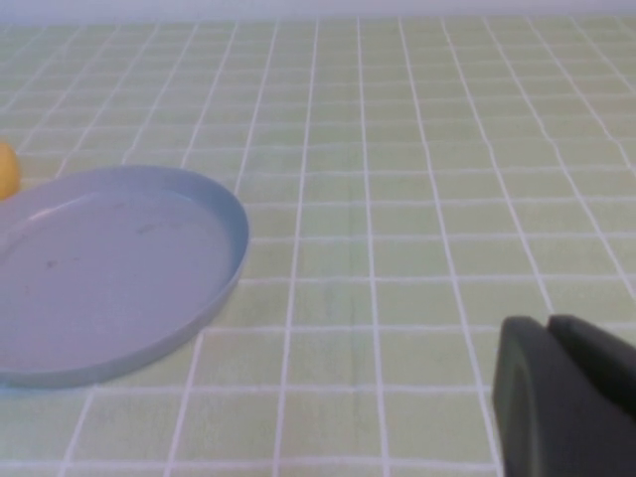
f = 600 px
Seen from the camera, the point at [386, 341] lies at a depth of 32.7 cm.
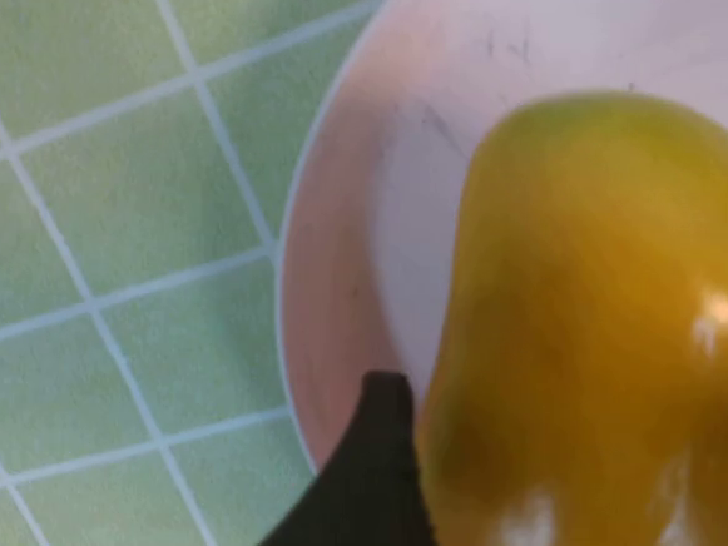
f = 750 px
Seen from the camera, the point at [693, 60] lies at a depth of 14.3 cm.
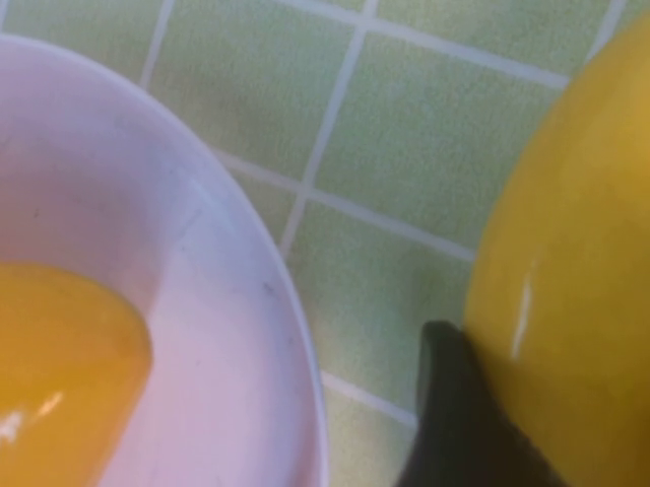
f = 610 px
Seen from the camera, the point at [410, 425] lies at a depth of 15.5 cm.
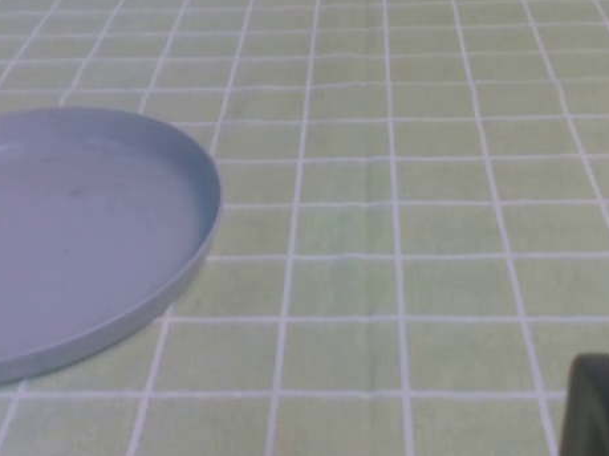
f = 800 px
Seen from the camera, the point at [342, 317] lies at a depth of 33.1 cm.
